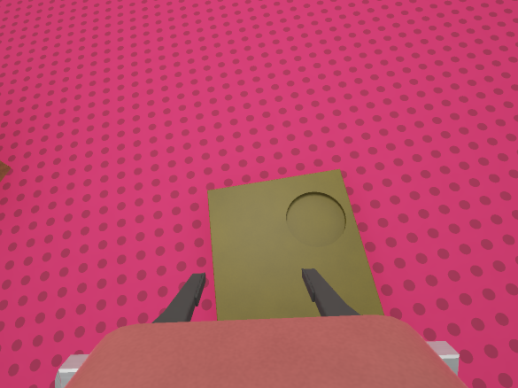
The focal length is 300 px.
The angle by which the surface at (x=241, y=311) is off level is 0°.
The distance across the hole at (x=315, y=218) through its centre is 0.04 m.
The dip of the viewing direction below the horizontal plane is 64°.
